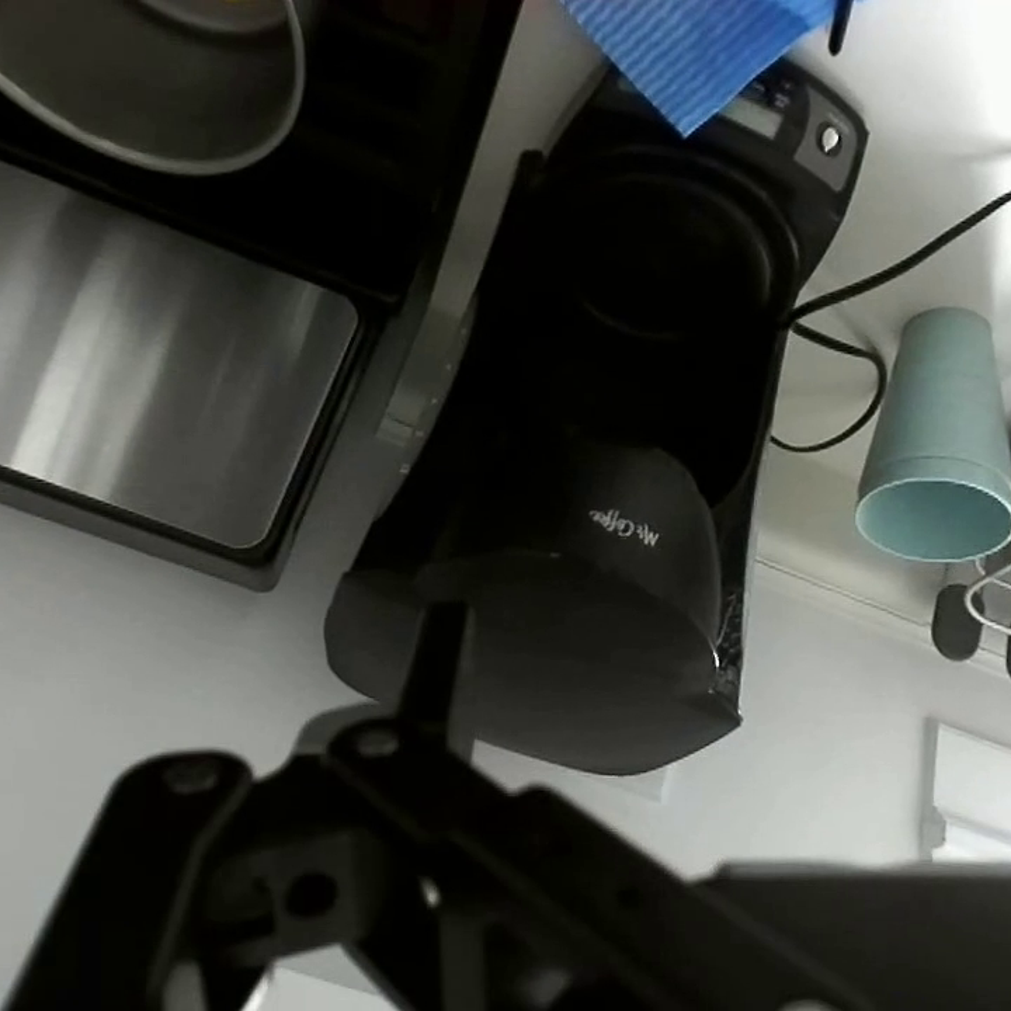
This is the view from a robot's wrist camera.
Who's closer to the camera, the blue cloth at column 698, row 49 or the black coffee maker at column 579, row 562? black coffee maker
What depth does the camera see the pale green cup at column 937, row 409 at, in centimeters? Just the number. 59.7
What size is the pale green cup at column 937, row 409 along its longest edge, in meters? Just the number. 0.164
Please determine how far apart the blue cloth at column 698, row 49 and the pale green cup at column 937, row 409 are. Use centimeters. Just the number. 24.2
